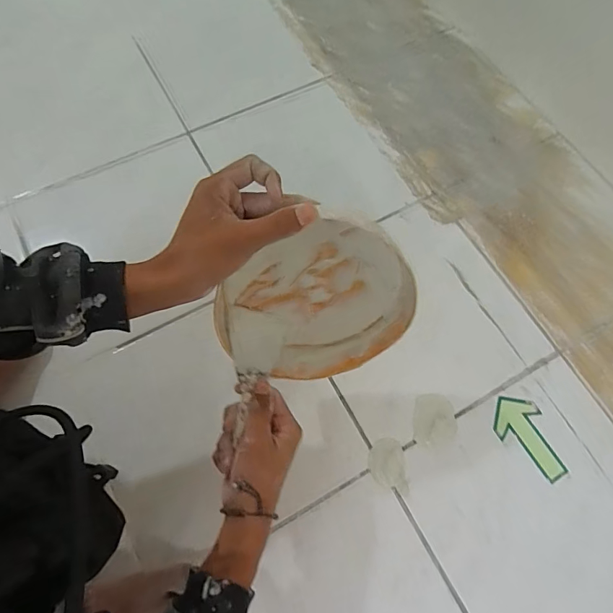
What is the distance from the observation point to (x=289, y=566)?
1.625 ft

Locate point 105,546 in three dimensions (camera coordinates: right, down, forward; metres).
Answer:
(-0.142, 0.170, 0.294)

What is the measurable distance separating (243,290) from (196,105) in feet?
2.260

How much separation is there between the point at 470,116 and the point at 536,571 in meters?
0.691

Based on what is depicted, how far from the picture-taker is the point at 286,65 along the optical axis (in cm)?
85.7

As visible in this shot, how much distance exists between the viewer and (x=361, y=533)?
0.503m

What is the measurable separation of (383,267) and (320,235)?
0.076 metres

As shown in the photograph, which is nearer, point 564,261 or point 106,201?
point 564,261

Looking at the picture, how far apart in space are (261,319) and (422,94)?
0.573 m

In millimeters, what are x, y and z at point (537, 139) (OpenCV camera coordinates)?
(400, -288, 726)

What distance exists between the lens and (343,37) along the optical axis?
822 mm

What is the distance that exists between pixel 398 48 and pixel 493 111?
22.9 cm

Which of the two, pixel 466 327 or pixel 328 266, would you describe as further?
pixel 466 327

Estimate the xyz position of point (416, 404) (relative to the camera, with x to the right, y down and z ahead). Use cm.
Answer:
(14.6, 13.1, 55.7)

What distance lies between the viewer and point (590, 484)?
526 mm

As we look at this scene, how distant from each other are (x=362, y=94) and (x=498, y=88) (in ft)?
0.827

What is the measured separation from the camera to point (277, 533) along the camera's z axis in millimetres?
504

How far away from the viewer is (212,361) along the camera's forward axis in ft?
1.968

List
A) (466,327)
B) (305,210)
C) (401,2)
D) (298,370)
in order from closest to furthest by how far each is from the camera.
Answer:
(305,210) < (298,370) < (466,327) < (401,2)

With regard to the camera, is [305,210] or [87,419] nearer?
[305,210]

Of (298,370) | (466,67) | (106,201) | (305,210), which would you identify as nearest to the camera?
(305,210)

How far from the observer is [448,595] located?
0.477 meters

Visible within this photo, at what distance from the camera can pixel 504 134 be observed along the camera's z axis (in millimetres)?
728
